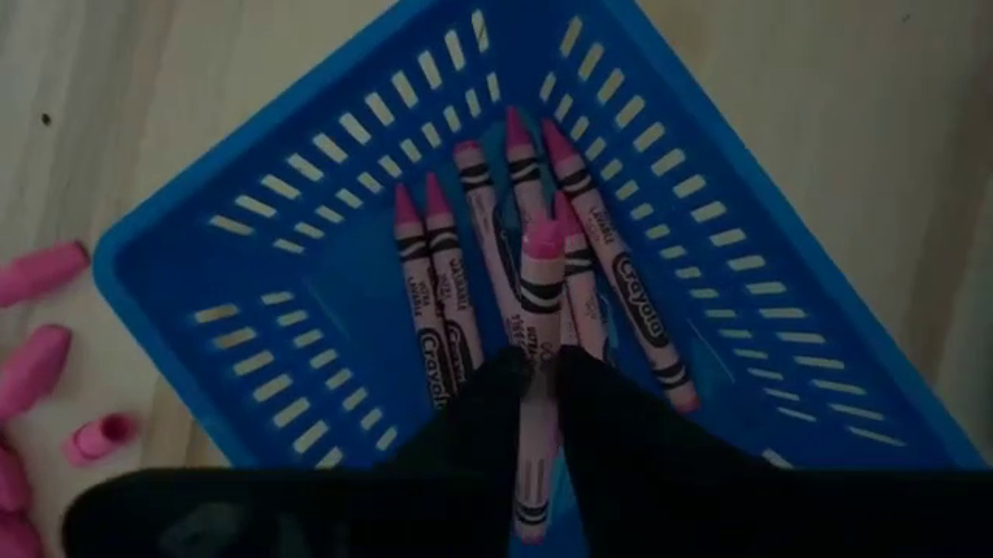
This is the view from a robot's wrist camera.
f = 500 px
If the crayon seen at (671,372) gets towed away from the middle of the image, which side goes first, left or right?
right

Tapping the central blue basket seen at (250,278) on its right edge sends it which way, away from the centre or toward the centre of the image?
away from the centre

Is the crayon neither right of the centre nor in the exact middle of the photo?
no

